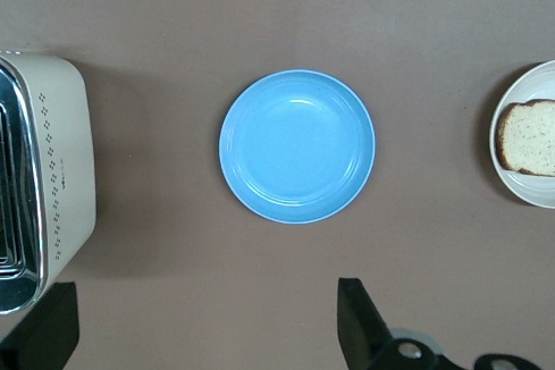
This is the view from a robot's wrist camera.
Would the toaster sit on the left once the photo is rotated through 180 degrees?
no
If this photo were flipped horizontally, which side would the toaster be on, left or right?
right
